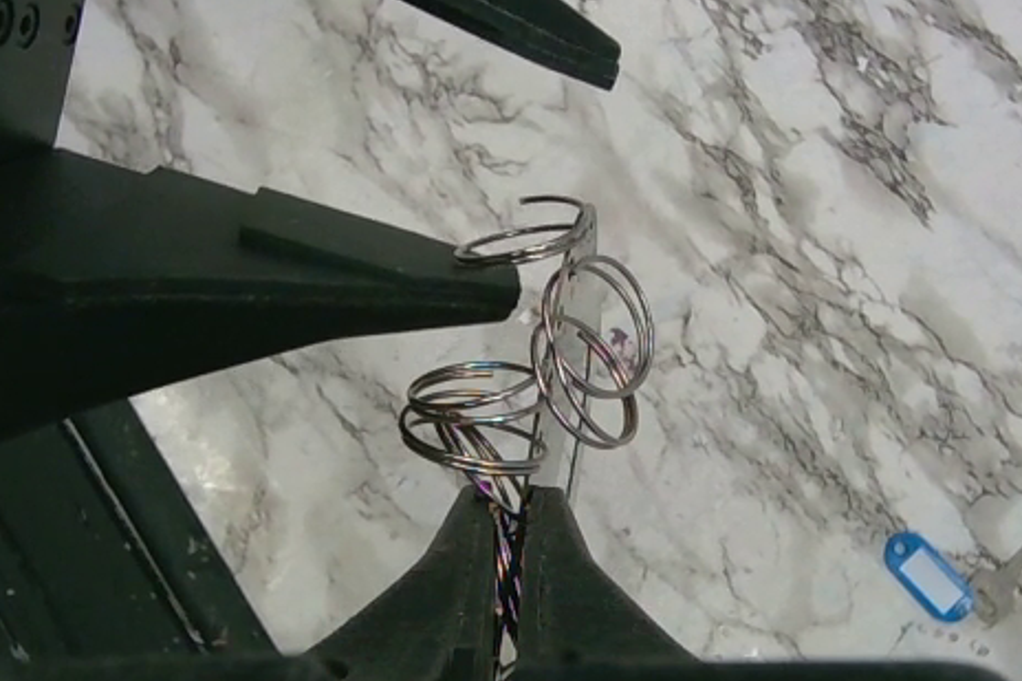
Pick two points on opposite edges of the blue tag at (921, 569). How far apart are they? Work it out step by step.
Real size ≈ 4.9 cm
Edges: (890, 538), (965, 613)
Apparent size = √((965 - 890)² + (613 - 538)²) = 106 px
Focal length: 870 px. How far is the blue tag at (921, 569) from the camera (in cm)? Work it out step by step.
Distance = focal length · real size / apparent size = 870 · 4.9 / 106 = 40.2 cm
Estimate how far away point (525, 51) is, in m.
0.12
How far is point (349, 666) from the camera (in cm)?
7.3
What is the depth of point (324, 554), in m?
0.39
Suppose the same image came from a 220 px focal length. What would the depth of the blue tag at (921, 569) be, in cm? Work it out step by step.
Distance = focal length · real size / apparent size = 220 · 4.9 / 106 = 10.2 cm
